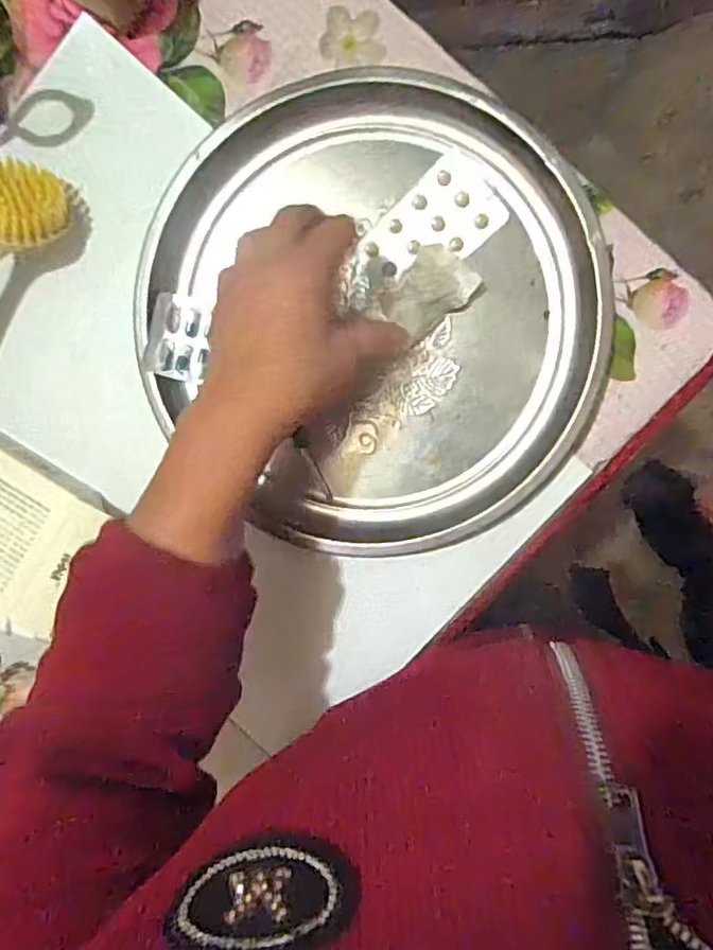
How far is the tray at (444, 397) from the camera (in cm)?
42.1
